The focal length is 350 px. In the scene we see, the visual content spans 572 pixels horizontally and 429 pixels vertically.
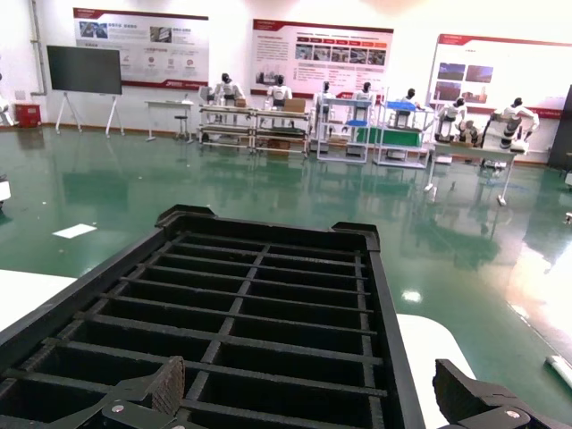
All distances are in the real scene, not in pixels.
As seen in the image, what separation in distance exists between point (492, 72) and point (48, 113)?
8.01 meters

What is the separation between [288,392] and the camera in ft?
0.93

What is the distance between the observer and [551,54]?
19.009 ft

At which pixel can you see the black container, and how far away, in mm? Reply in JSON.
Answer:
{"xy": [267, 312], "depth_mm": 395}

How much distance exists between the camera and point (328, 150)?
631.6cm

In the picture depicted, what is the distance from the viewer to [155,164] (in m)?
4.84

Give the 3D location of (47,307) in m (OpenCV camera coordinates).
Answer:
(-0.221, 0.084, 0.319)

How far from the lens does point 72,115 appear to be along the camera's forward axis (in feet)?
21.45

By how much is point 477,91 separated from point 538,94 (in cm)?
102.2

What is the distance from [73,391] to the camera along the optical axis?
0.27 meters

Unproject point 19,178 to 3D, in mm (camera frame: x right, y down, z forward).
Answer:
(-2927, -419, 3772)

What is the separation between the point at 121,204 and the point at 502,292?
319.7cm

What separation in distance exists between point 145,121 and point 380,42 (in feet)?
14.81

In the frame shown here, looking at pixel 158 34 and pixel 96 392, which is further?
pixel 158 34

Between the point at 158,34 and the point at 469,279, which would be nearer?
the point at 469,279

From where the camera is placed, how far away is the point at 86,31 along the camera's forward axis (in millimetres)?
6220

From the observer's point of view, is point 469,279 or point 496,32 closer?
point 469,279

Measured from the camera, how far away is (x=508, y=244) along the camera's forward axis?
320.8cm
